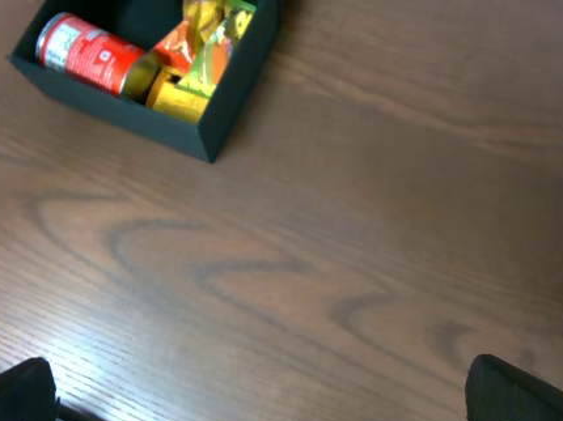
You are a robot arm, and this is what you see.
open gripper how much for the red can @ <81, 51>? About 5.1 cm.
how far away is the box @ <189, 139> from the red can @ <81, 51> About 13.0 cm.
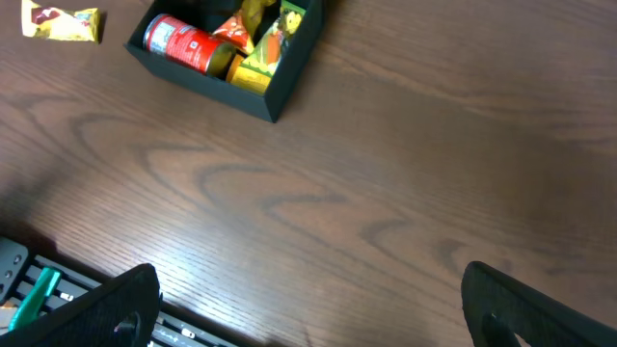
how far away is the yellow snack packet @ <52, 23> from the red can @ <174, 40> About 22.8 cm.
